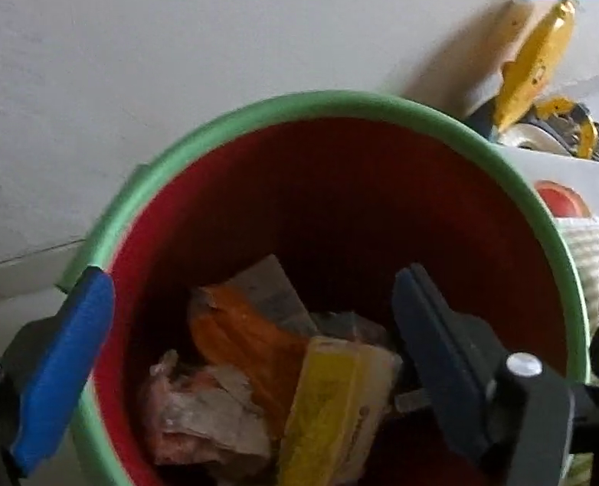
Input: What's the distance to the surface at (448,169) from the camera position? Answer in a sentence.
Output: Seen from the camera, the surface at (448,169) lies at a depth of 244 mm.
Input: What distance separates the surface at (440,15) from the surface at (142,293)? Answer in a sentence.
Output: The estimated distance from the surface at (142,293) to the surface at (440,15) is 488 mm.
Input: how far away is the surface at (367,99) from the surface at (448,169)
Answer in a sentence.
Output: The segment joining the surface at (448,169) and the surface at (367,99) has a length of 59 mm.
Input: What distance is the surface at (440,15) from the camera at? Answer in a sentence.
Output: Measured from the camera, the surface at (440,15) is 518 mm away.
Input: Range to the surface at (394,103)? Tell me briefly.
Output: The surface at (394,103) sits 232 mm from the camera.
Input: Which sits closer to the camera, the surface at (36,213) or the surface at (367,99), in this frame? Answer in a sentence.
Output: Between the surface at (367,99) and the surface at (36,213), the nearer to the camera turns out to be the surface at (367,99).
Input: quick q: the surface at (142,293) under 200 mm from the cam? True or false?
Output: false
